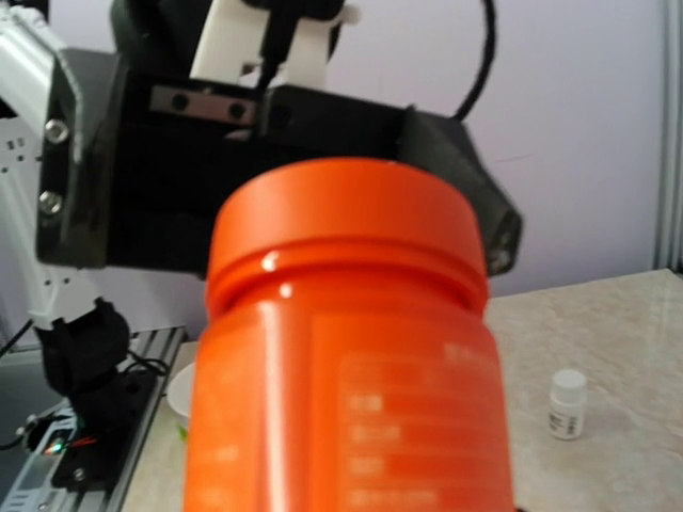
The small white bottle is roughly 34 mm across.
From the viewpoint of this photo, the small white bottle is 452 mm away.
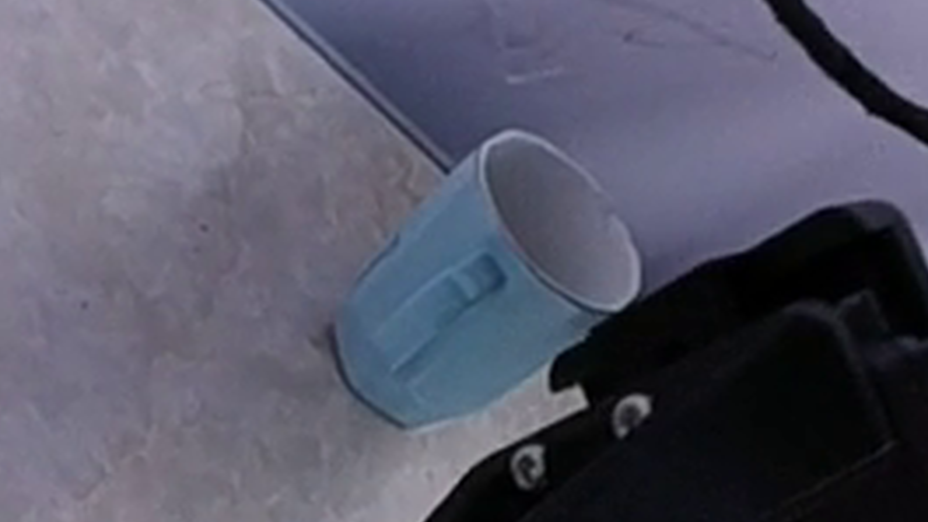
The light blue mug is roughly 75 mm across.
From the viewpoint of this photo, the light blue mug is 438 mm away.
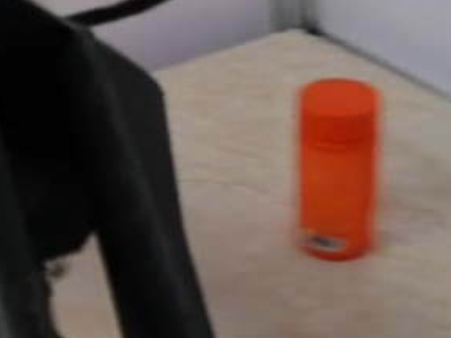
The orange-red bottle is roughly 49 mm across.
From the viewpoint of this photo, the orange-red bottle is 471 mm away.
